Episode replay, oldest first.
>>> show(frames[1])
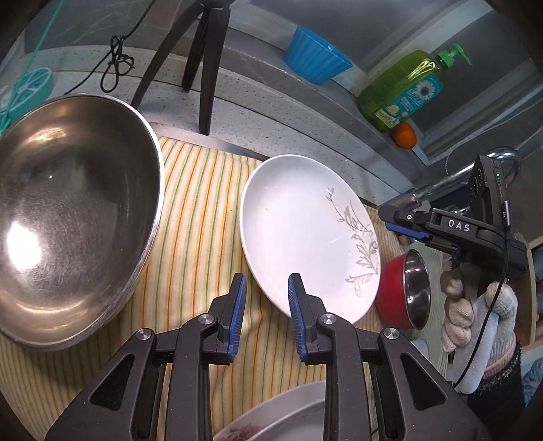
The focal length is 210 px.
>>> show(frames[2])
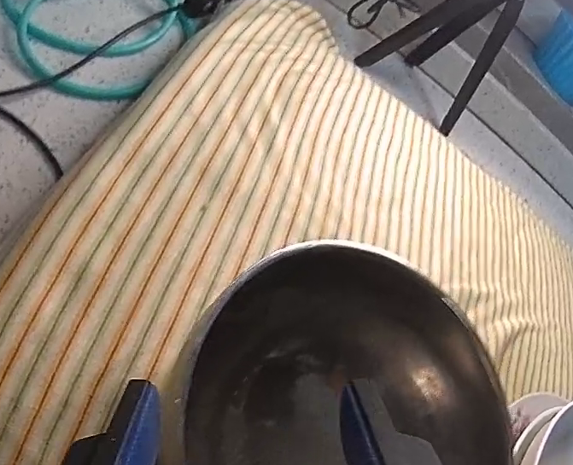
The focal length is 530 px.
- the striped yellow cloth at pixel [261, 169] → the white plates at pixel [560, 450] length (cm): 25.4
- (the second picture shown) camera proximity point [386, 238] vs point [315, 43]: point [386, 238]
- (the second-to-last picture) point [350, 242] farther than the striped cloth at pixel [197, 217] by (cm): 8.0
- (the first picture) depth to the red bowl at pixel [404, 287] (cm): 19.3
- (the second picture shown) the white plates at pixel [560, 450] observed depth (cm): 27.8
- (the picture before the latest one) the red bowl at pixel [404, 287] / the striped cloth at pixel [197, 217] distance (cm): 22.8
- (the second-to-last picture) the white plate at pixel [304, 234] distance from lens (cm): 21.8
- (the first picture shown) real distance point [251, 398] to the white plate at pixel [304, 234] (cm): 16.9
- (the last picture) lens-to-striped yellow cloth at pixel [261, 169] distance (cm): 29.1
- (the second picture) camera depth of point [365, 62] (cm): 47.7
